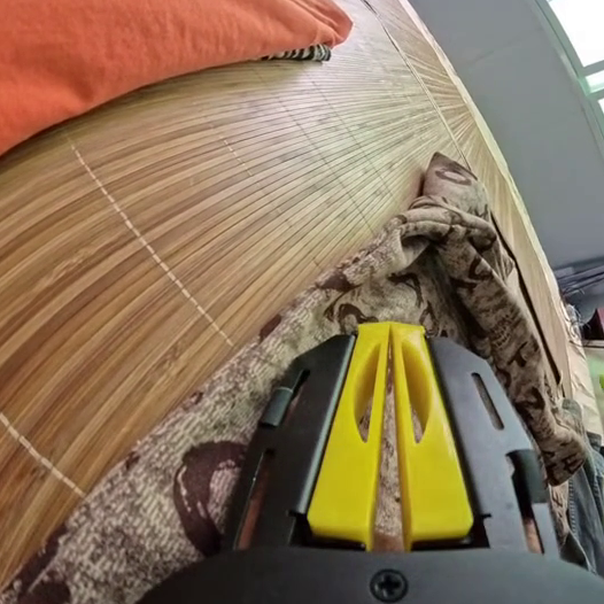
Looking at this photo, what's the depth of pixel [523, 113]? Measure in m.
Approximately 1.843 meters.
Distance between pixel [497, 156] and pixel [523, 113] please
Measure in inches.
Somewhere around 42.9 inches.
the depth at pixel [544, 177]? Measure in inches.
Maybe 78.5 inches.
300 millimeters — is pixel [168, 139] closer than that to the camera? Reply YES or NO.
YES.
